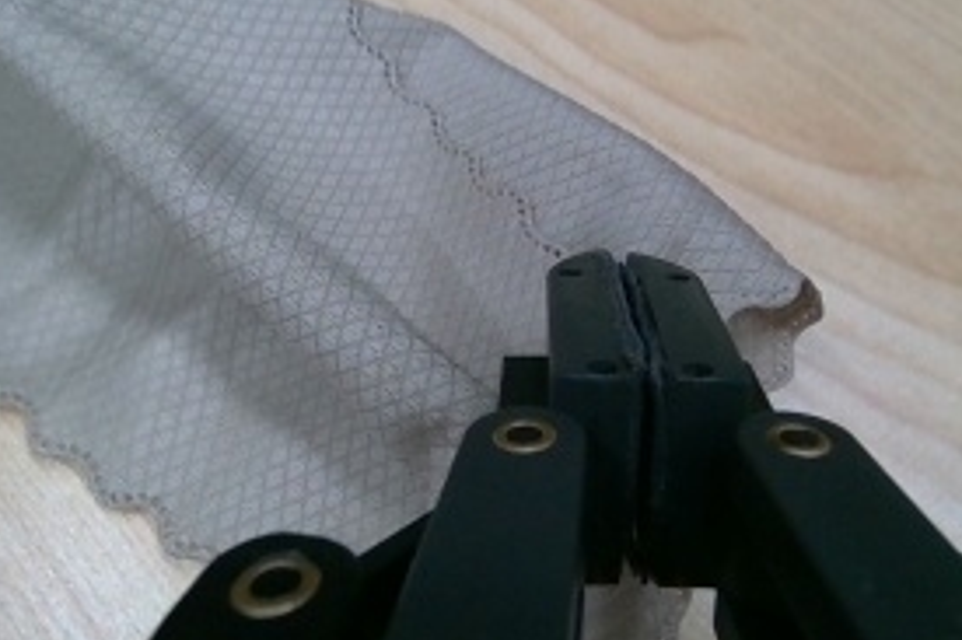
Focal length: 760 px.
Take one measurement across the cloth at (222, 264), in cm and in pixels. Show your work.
Actual size ≈ 9.6 cm
Endpoints: (95, 483), (373, 6)
Size in the image = sqrt((373 - 95)^2 + (483 - 6)^2) = 552 px
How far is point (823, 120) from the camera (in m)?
0.163
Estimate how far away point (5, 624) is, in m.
0.111
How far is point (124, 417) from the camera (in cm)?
10.5
